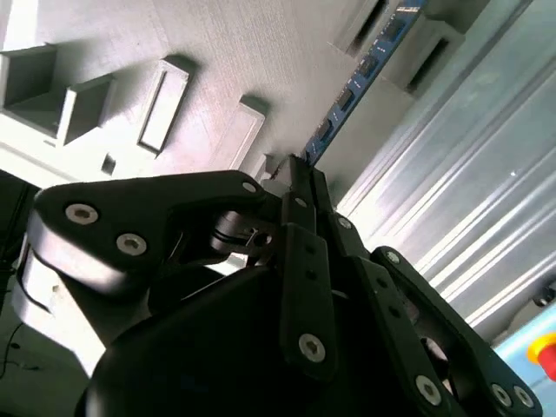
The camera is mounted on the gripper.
What is the distance between the camera and the grey holder at column 180, row 80, in centimeters? 18.7
please estimate depth for the spot at pixel column 65, row 228
Answer in centimeters. 6.9
Please compute the straight-line distance between the grey holder at column 180, row 80 and the spot at pixel column 440, row 316. Answer in centimeters. 16.7
How far does the spot at pixel column 440, row 316 lie from the point of view of this shot, in centimeters? 10.3
